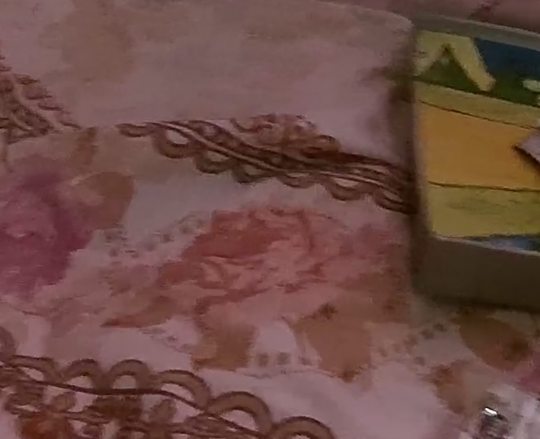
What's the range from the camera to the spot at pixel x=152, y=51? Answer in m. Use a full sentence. The camera sees the spot at pixel x=152, y=51 at a depth of 0.425m.
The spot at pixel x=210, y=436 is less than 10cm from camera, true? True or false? False
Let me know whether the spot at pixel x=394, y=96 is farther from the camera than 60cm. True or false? False
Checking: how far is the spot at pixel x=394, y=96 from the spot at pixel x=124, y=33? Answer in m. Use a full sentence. The real-world distance between the spot at pixel x=394, y=96 and the spot at pixel x=124, y=33 is approximately 0.205m.
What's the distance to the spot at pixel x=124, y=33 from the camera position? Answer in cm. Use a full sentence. The z-distance from the camera to the spot at pixel x=124, y=33 is 43.0cm.
